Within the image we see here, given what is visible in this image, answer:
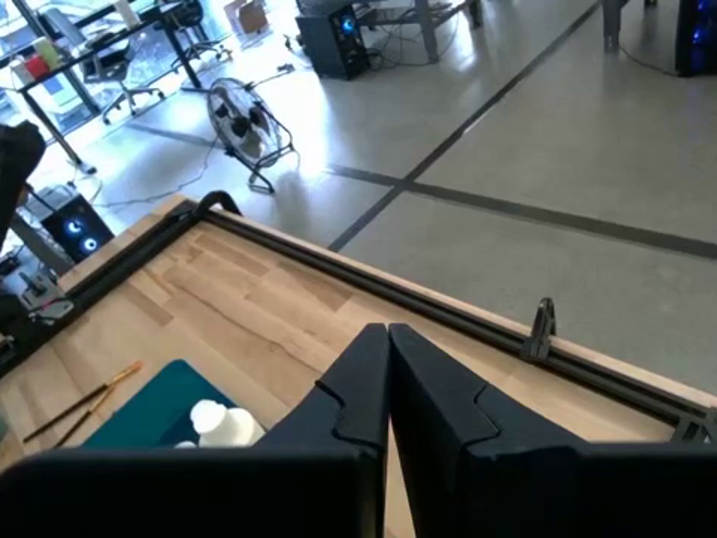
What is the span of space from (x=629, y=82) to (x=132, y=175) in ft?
10.841

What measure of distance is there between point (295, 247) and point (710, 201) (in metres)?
1.656

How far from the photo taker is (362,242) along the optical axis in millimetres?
2162

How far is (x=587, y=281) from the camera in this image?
1.630m

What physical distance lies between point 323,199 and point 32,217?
1.407 metres

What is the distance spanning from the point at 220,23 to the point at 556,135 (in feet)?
13.444

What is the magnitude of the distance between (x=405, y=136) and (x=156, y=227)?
2006 millimetres

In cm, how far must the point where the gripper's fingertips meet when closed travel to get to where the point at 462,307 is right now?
48.4

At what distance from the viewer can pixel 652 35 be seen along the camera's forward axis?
2.697m

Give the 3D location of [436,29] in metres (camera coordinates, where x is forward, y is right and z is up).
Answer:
(3.532, 0.571, 1.749)

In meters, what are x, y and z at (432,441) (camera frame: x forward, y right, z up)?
(0.074, 0.011, -0.026)

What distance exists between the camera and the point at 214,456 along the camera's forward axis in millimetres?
34

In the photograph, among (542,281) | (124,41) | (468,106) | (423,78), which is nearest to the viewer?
(542,281)

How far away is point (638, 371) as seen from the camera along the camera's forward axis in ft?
1.495

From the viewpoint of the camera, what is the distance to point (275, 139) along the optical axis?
285.0 cm

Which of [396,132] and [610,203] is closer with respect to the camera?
[610,203]

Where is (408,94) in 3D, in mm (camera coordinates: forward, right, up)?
(3131, 321, 1122)

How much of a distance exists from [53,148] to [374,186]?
369.5cm

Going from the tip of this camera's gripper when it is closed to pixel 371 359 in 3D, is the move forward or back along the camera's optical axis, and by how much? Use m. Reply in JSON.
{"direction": "back", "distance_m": 0.024}

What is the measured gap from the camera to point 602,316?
4.976ft

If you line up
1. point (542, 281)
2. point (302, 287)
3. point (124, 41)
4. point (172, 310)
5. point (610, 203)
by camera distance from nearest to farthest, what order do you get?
point (302, 287), point (172, 310), point (542, 281), point (610, 203), point (124, 41)

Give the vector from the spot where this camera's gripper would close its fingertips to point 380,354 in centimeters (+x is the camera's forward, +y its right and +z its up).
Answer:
(-2.2, -0.5, 0.2)

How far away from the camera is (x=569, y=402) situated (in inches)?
18.32

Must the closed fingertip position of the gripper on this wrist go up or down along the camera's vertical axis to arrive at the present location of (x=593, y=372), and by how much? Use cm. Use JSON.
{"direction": "down", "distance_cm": 8.1}

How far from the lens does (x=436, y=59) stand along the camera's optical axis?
11.147ft

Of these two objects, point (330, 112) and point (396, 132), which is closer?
point (396, 132)

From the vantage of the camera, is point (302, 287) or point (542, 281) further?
point (542, 281)
